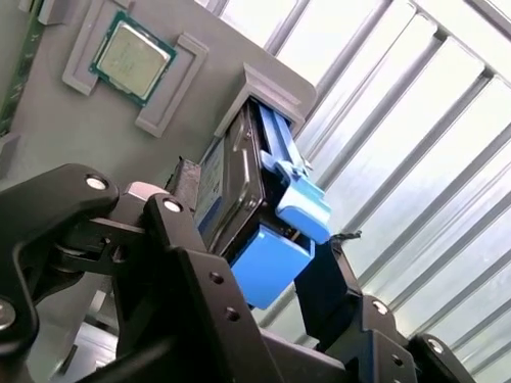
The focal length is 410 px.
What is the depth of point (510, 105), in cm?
25.3
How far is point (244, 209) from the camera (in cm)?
12.8
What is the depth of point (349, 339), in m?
0.107
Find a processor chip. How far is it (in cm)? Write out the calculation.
Location: (132, 60)
Edge pixels: (105, 41), (160, 76)
Apparent span = √((160 − 105)² + (76 − 41)²) = 65 px
Physical span ≈ 3.5 cm
Distance = focal length × physical span ÷ apparent span = 410 × 3.5 ÷ 65 = 22.1 cm
